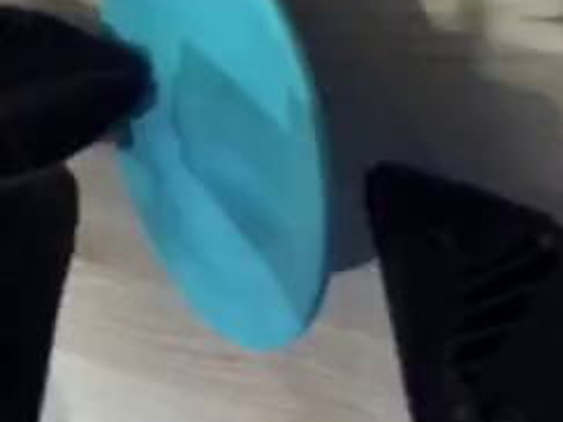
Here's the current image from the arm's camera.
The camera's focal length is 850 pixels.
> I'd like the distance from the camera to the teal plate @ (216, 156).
roughly 21.2 cm
